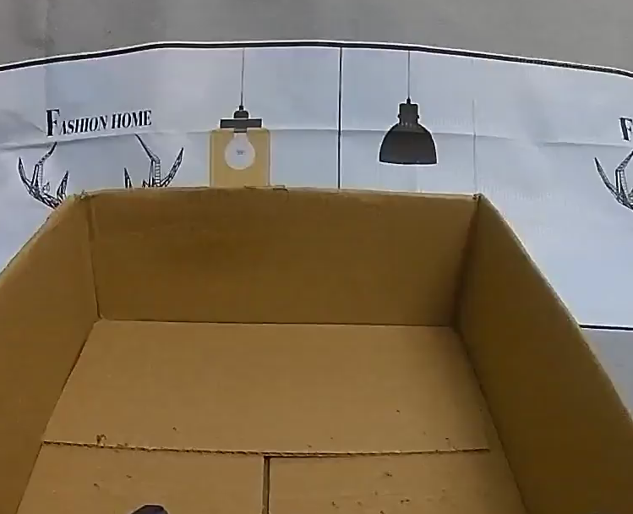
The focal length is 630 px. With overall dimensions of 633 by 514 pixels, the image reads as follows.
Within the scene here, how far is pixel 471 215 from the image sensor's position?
416 millimetres

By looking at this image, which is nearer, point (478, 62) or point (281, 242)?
point (281, 242)

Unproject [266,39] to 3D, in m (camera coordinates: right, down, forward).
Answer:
(-0.053, -0.223, 0.619)

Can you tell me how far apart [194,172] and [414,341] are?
30.6 cm

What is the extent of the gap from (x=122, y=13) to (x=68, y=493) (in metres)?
0.49

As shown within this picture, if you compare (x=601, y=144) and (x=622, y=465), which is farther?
(x=601, y=144)

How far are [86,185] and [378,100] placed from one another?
0.31 meters

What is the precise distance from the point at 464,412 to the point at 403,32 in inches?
16.28

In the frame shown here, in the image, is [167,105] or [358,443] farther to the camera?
[167,105]

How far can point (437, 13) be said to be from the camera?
62.2cm

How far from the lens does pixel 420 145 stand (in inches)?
24.68

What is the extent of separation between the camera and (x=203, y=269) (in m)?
0.43

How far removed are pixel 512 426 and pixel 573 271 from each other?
30.6cm

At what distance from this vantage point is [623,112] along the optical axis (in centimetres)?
62.7

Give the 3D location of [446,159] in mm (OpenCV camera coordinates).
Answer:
(129, -101, 627)

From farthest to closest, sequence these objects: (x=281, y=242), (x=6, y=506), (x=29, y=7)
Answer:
1. (x=29, y=7)
2. (x=281, y=242)
3. (x=6, y=506)

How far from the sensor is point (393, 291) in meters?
0.44

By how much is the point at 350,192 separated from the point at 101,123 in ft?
1.11

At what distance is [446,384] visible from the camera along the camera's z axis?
0.40 meters

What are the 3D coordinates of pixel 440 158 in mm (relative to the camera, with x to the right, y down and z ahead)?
(123, -101, 626)

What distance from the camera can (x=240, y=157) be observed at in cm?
62.6

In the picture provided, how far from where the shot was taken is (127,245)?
0.42m

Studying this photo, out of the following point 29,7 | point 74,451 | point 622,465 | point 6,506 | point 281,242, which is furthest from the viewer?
point 29,7
